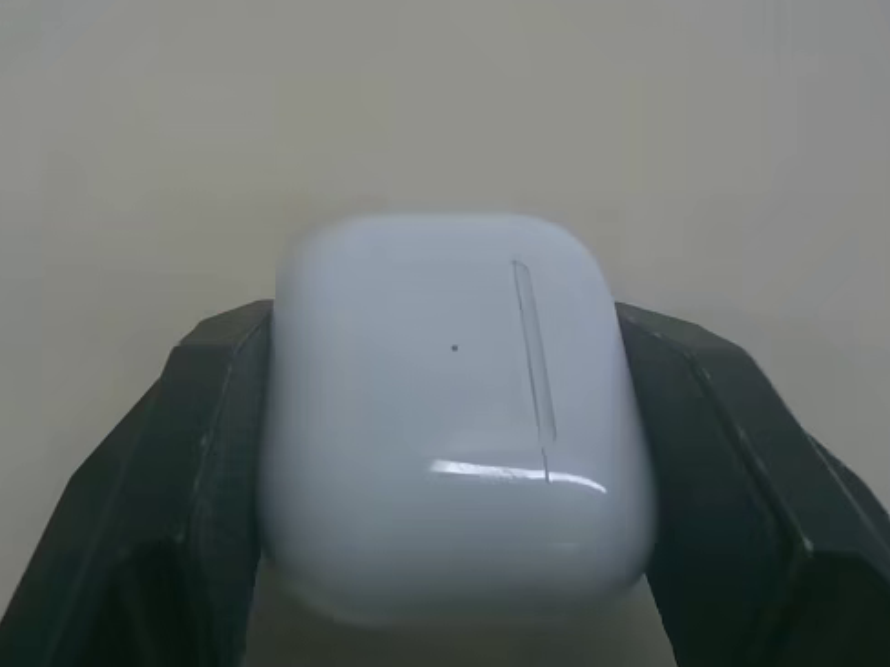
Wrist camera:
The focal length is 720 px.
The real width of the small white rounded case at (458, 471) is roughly 41 mm.
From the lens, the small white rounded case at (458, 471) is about 72 mm away.
